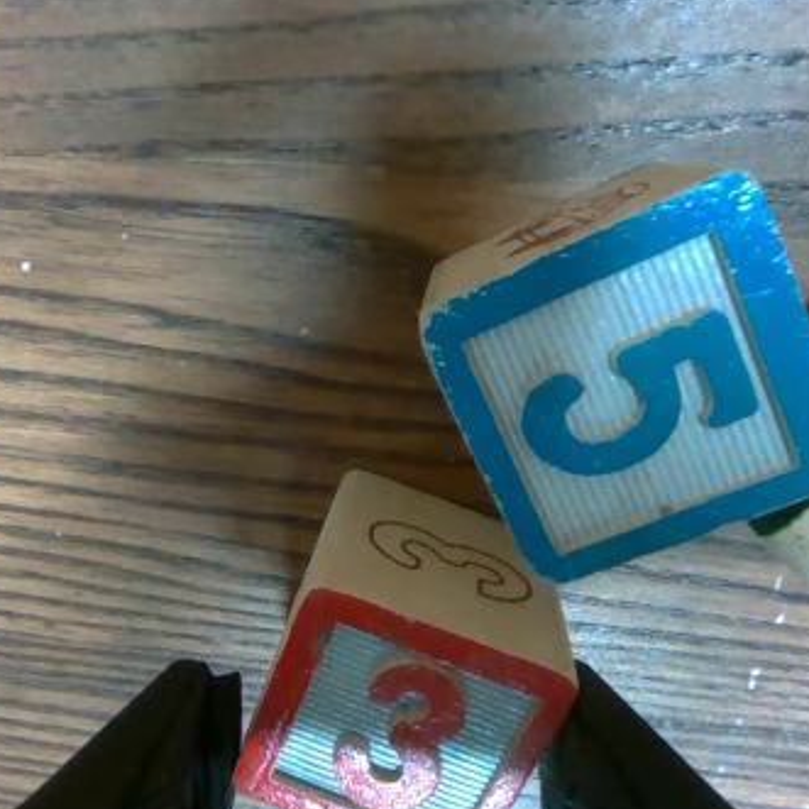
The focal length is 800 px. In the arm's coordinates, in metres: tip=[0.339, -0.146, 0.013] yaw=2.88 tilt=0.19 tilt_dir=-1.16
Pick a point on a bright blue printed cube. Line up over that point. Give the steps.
Bright blue printed cube: at (626, 355)
Spot straight below the gripper: (351, 707)
Error right in the picture ≈ 0.025 m
Error up in the picture ≈ 0.046 m
Picture right, in the arm's axes = (cos(yaw), sin(yaw)) = (cos(2.88), sin(2.88)) = (-0.966, 0.259)
Picture up, in the arm's axes = (-sin(yaw), cos(yaw)) = (-0.259, -0.966)
Move = error right × picture right + error up × picture up = 0.025 × (-0.966, 0.259) + 0.046 × (-0.259, -0.966) = (-0.036, -0.038) m
Goal = tip + move = (0.339, -0.146) + (-0.036, -0.038) = (0.303, -0.184) m
Length of the move = √((-0.036)² + (-0.038)²) = 0.052 m
Lined up already (within 0.02 m)? 0.052 ≥ 0.02, so no
